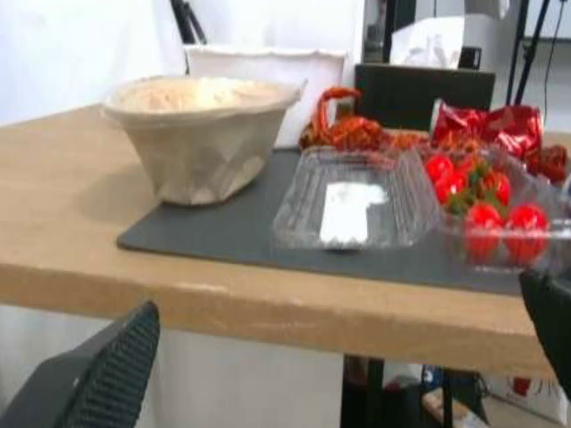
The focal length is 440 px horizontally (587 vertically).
The estimated depth of the surface at (209, 37) from the camera is 33.8 inches.
Of the surface at (144, 321) and the surface at (557, 426), the one with the larger depth is the surface at (557, 426).
In the real scene, the surface at (392, 322) and the surface at (96, 233) are separated by 8.2 inches, point to point.
Relative to the camera, the surface at (392, 322) sits at a depth of 9.0 inches.
Out of the surface at (96, 233) and the surface at (312, 55), closest to the camera is the surface at (96, 233).
Looking through the camera, the surface at (105, 63) is about 35.7 inches away.
